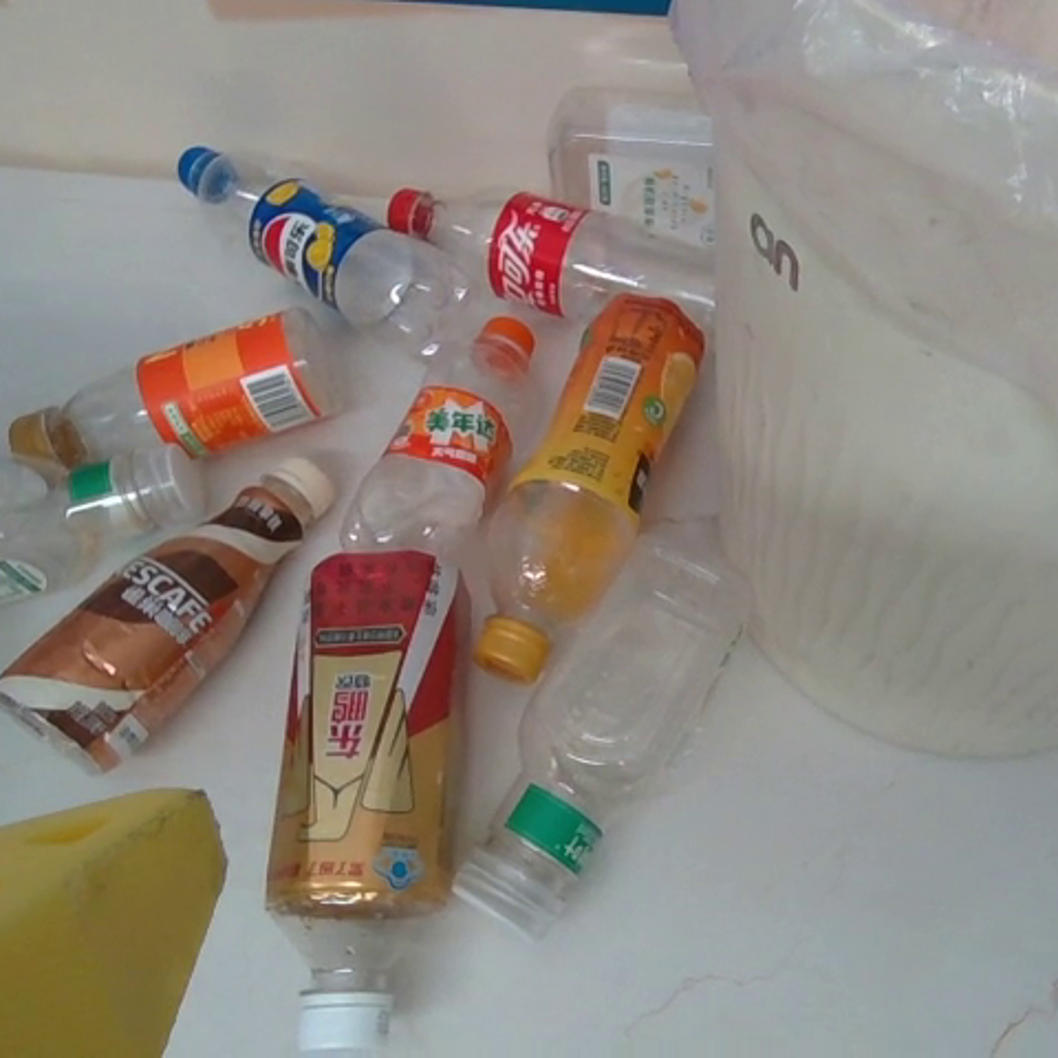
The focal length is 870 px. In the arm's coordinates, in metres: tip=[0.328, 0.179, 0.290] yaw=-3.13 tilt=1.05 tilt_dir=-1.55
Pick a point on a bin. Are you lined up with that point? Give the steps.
Bin: at (968, 552)
Where the gripper would land, going straight down: (651, 1019)
Offset right in the image ≈ 0.085 m
Offset up in the image ≈ 0.098 m
Image right, in the arm's axes = (cos(yaw), sin(yaw)) = (cos(-3.13), sin(-3.13)) = (-1.000, -0.012)
Image up, in the arm's axes = (-sin(yaw), cos(yaw)) = (0.012, -1.000)
Move = offset right × image right + offset up × image up = 0.085 × (-1.000, -0.012) + 0.098 × (0.012, -1.000) = (-0.084, -0.099) m
Target = tip + move = (0.328, 0.179) + (-0.084, -0.099) = (0.244, 0.080) m
Distance to move = √((-0.084)² + (-0.099)²) = 0.130 m
Lined up (within 0.02 m)? 0.130 ≥ 0.02, so no
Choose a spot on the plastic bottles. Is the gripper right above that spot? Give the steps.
Plastic bottles: at (362, 750)
Where the gripper would land, going straight down: (651, 1019)
Offset right in the image ≈ -0.106 m
Offset up in the image ≈ 0.081 m
Image right, in the arm's axes = (cos(yaw), sin(yaw)) = (cos(-3.13), sin(-3.13)) = (-1.000, -0.012)
Image up, in the arm's axes = (-sin(yaw), cos(yaw)) = (0.012, -1.000)
Move = offset right × image right + offset up × image up = -0.106 × (-1.000, -0.012) + 0.081 × (0.012, -1.000) = (0.107, -0.080) m
Target = tip + move = (0.328, 0.179) + (0.107, -0.080) = (0.435, 0.099) m
Distance to move = √(0.107² + (-0.080)²) = 0.134 m
Lined up (within 0.02 m)? 0.134 ≥ 0.02, so no
